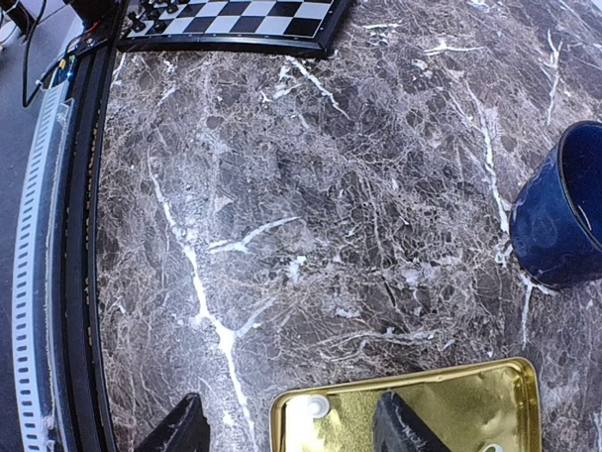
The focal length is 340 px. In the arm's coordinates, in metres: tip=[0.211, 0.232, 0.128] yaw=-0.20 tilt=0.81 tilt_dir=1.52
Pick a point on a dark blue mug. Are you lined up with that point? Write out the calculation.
Dark blue mug: pixel (563, 210)
Going straight down, the gripper lands at: (320, 383)
Offset right in the picture ≈ 0.136 m
Offset up in the picture ≈ 0.077 m
Picture right, in the arm's axes = (cos(yaw), sin(yaw)) = (cos(-0.20), sin(-0.20)) = (0.980, -0.199)
Picture up, in the arm's axes = (-sin(yaw), cos(yaw)) = (0.199, 0.980)
Move = offset right × picture right + offset up × picture up = 0.136 × (0.980, -0.199) + 0.077 × (0.199, 0.980) = (0.149, 0.048) m
New position = tip + move = (0.211, 0.232) + (0.149, 0.048) = (0.360, 0.280) m
Distance to move = √(0.149² + 0.048²) = 0.157 m
Lined up (within 0.02 m)? 0.157 ≥ 0.02, so no
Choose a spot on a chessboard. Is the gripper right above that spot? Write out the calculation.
Chessboard: pixel (284, 27)
Going straight down, the gripper lands at: (320, 383)
Offset right in the picture ≈ -0.022 m
Offset up in the picture ≈ 0.322 m
Picture right, in the arm's axes = (cos(yaw), sin(yaw)) = (cos(-0.20), sin(-0.20)) = (0.980, -0.199)
Picture up, in the arm's axes = (-sin(yaw), cos(yaw)) = (0.199, 0.980)
Move = offset right × picture right + offset up × picture up = -0.022 × (0.980, -0.199) + 0.322 × (0.199, 0.980) = (0.043, 0.320) m
New position = tip + move = (0.211, 0.232) + (0.043, 0.320) = (0.254, 0.552) m
Distance to move = √(0.043² + 0.320²) = 0.323 m
Lined up (within 0.02 m)? 0.323 ≥ 0.02, so no
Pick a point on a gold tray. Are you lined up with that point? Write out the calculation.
Gold tray: pixel (478, 405)
Going straight down, the gripper lands at: (320, 383)
Offset right in the picture ≈ 0.105 m
Offset up in the picture ≈ -0.024 m
Picture right, in the arm's axes = (cos(yaw), sin(yaw)) = (cos(-0.20), sin(-0.20)) = (0.980, -0.199)
Picture up, in the arm's axes = (-sin(yaw), cos(yaw)) = (0.199, 0.980)
Move = offset right × picture right + offset up × picture up = 0.105 × (0.980, -0.199) + (-0.024) × (0.199, 0.980) = (0.098, -0.044) m
New position = tip + move = (0.211, 0.232) + (0.098, -0.044) = (0.309, 0.188) m
Distance to move = √(0.098² + (-0.044)²) = 0.107 m
Lined up (within 0.02 m)? 0.107 ≥ 0.02, so no
